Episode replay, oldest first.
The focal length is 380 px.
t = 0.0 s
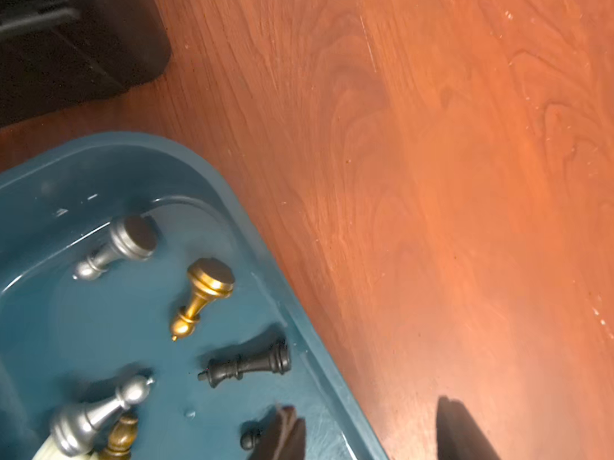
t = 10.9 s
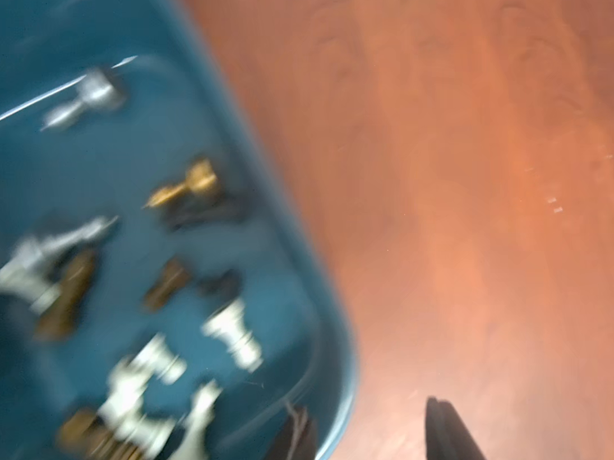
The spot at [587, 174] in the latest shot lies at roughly 0.230m from the camera.
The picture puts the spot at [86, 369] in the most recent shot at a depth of 0.236m.
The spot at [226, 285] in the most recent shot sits 0.233m from the camera.
